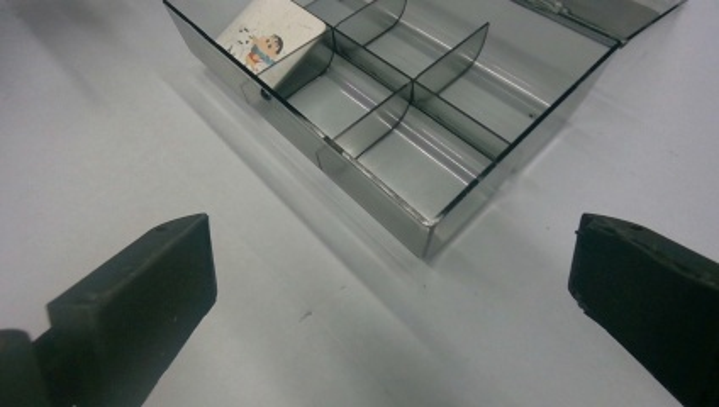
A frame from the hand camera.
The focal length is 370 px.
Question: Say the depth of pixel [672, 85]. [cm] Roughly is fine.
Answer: 20 centimetres

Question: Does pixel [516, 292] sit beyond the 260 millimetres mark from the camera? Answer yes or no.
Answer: no

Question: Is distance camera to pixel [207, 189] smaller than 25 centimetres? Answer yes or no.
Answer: yes

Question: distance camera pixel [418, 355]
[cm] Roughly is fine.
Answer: 14 centimetres

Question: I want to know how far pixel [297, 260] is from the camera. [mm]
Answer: 163 millimetres

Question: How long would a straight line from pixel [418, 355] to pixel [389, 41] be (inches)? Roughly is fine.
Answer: 7 inches

